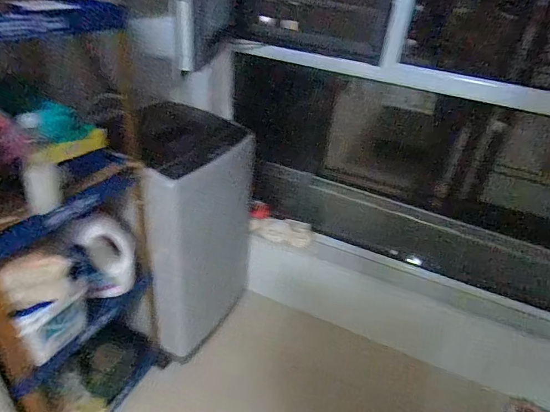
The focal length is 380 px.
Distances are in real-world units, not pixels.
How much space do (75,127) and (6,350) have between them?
1.788 ft

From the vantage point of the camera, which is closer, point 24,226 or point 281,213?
point 24,226

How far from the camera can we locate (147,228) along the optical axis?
1.21 metres

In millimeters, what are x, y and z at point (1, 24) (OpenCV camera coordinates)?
(-513, -341, 716)

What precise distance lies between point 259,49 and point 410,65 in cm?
56.1

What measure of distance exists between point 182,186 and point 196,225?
16.2cm

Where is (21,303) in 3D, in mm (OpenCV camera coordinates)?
(-565, 217, 851)

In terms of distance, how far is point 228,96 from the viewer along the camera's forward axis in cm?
152.2

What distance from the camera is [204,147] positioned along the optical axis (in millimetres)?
1267

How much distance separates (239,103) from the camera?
1.55 meters

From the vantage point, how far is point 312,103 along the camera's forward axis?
159.6 cm

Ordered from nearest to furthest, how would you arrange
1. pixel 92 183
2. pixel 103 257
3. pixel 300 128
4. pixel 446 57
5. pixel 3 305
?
pixel 3 305, pixel 92 183, pixel 103 257, pixel 446 57, pixel 300 128

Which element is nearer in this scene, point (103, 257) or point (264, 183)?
point (103, 257)

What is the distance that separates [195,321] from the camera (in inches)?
58.90

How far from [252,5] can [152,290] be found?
1.06 meters

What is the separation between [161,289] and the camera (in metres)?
1.32

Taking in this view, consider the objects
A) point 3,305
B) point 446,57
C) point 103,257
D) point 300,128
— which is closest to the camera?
point 3,305

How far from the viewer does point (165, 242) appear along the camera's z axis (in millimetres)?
1258

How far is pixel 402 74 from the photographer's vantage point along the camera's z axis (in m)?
1.30

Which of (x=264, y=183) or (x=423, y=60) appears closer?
(x=423, y=60)

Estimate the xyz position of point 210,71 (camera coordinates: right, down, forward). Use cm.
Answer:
(-24.2, -50.9, 144.6)

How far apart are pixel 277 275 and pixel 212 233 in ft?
1.31

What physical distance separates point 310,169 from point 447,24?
0.72 m
